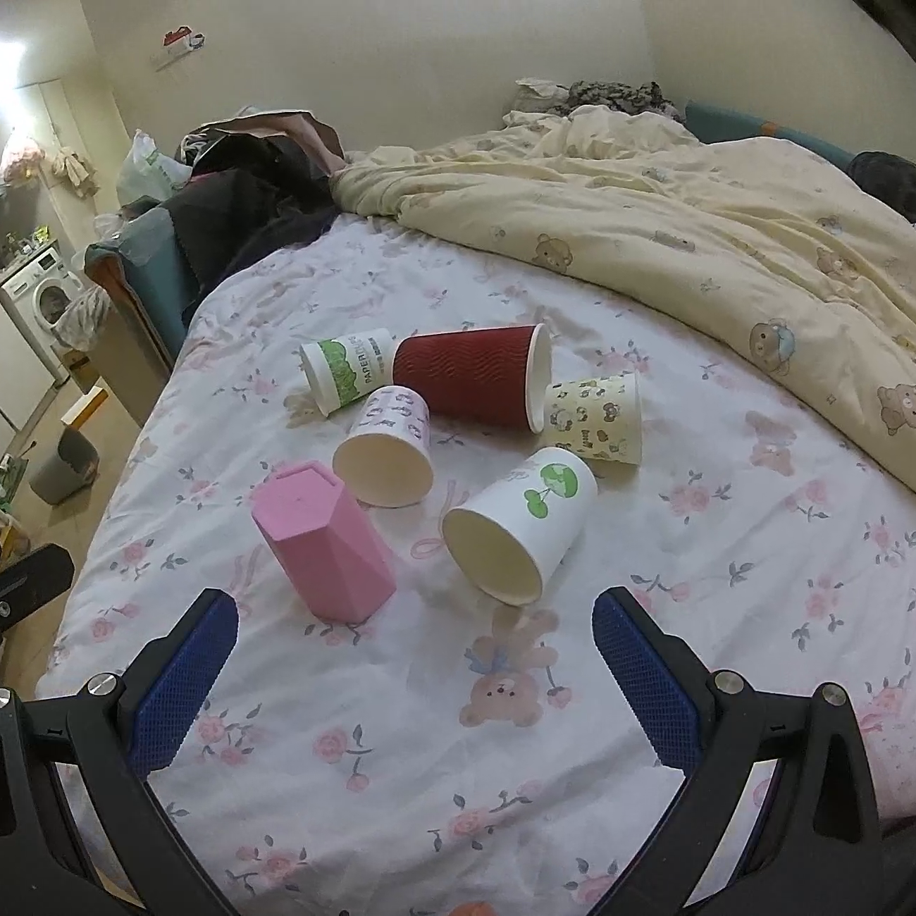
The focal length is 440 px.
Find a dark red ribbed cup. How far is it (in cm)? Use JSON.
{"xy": [488, 376], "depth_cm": 30.6}
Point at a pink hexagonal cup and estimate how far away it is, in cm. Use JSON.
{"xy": [312, 523], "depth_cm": 20.8}
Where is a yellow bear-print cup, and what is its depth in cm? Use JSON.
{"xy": [590, 415], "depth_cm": 27.7}
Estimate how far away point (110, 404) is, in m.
1.60
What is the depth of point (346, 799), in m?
0.18
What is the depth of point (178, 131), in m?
1.00
